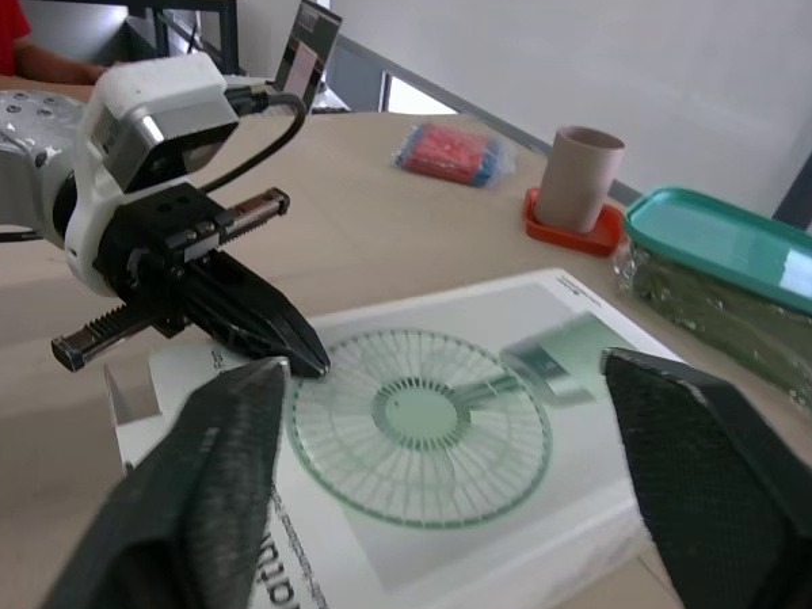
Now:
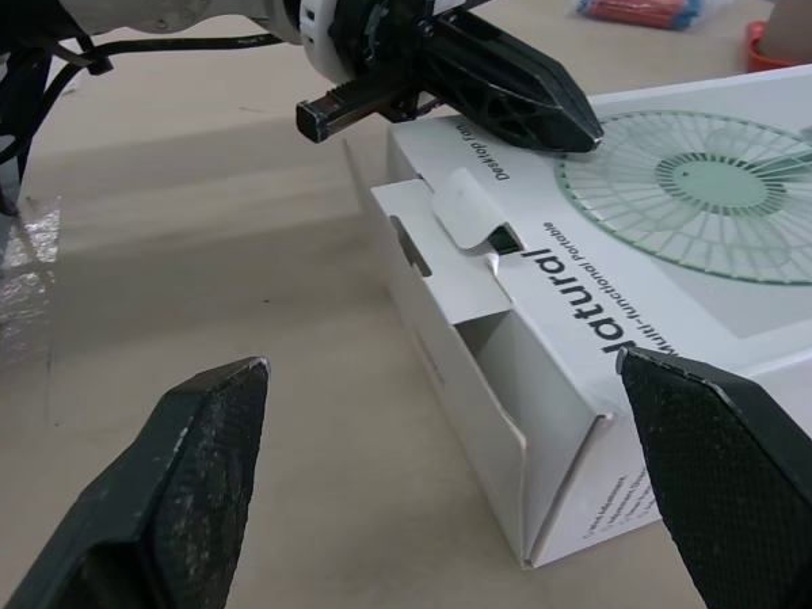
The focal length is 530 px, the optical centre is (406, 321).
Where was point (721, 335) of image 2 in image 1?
[375, 589]
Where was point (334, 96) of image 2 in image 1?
[91, 330]
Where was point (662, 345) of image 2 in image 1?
[321, 605]
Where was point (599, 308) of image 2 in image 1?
[281, 568]
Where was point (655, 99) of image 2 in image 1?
[395, 315]
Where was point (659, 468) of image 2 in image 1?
on the gripper
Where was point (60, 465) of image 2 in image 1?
out of view
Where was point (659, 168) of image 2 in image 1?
[377, 397]
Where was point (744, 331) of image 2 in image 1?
[395, 583]
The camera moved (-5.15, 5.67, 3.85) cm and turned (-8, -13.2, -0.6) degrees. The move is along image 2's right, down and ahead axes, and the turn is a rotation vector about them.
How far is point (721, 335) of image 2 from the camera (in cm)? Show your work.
Match in image 1: (375, 589)
Lens distortion: small
With the camera's turn undone = (375, 589) rotated by (8, 13.2, 0.6) degrees = (494, 504)
Disparity in x = 494 - 721 = -227 px
Pixels from centre = 494 - 406 = 88 px
Depth = (focal length · move right - pixels from centre · move ahead) / disparity = (530 · (-5.15) - 88 · 3.85) / (-227) = (-2729.5 - 338.8) / (-227) = -3068.3 / (-227) = 13.5 cm
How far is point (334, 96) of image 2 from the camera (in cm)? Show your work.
Match in image 1: (91, 330)
Lens distortion: small
With the camera's turn undone = (91, 330) rotated by (8, 13.2, 0.6) degrees = (237, 256)
Disparity in y = 256 - 96 = 160 px
Pixels from centre = 256 - 321 = -65 px
Depth = (focal length · move down - pixels from centre · move ahead) / disparity = (530 · 5.67 - (-65) · 3.85) / 160 = (3005.1 - (-250.25)) / 160 = 3255.35 / 160 = 20.3 cm
